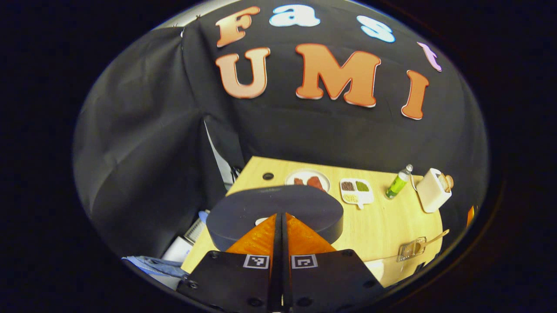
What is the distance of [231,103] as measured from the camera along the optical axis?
743 mm

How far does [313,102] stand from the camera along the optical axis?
1.825 ft

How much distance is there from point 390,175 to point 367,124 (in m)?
0.41

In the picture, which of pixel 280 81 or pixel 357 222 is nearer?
pixel 357 222

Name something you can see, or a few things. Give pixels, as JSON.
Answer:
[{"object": "rice cooker", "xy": [275, 212]}]

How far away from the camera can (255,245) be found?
0.08 meters

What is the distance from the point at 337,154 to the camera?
26.36 inches

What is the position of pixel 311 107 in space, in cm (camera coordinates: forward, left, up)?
(57.4, -15.5, 27.0)

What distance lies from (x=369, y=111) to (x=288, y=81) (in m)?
0.39

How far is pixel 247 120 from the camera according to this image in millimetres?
763

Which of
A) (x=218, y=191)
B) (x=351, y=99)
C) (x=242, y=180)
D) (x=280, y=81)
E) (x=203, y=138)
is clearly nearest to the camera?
(x=351, y=99)

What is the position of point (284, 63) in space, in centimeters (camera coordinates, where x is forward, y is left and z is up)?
(47.2, -3.0, 48.2)

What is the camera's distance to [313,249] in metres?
0.07

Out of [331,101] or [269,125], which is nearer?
[331,101]

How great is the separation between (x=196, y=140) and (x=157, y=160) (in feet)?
1.21

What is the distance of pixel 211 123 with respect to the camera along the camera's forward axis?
0.91 m

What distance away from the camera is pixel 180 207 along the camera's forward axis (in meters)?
0.74

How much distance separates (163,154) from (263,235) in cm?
77.6
